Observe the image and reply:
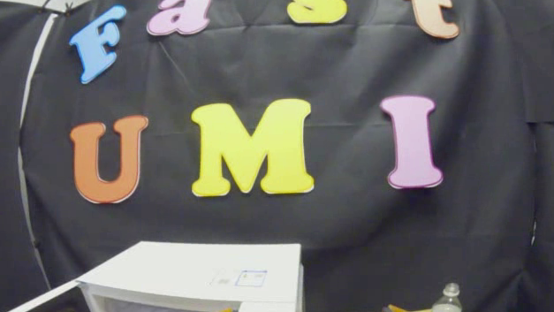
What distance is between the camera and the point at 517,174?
0.673 metres

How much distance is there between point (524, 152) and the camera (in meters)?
0.669

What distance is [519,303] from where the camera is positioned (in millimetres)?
606

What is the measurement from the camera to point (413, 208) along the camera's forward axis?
747mm

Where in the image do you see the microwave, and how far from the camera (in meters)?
(225, 277), 0.454 meters

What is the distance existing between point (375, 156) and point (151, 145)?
65.0 centimetres

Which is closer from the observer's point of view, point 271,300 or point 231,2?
point 271,300

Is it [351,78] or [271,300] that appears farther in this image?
[351,78]

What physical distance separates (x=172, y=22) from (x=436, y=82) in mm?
872

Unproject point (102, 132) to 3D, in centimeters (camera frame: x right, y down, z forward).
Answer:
(-56.6, -11.4, 78.7)

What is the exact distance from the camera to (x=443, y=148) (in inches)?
29.18

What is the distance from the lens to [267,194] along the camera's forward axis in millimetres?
796

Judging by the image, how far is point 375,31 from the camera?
793 millimetres

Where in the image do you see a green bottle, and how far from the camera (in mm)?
(446, 306), 386 mm

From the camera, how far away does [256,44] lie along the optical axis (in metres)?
0.828

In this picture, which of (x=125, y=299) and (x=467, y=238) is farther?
(x=467, y=238)

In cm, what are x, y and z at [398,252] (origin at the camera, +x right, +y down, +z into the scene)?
(36.7, 31.9, 74.2)

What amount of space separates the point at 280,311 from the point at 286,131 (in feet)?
1.893

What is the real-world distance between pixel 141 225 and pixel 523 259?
1.310 meters
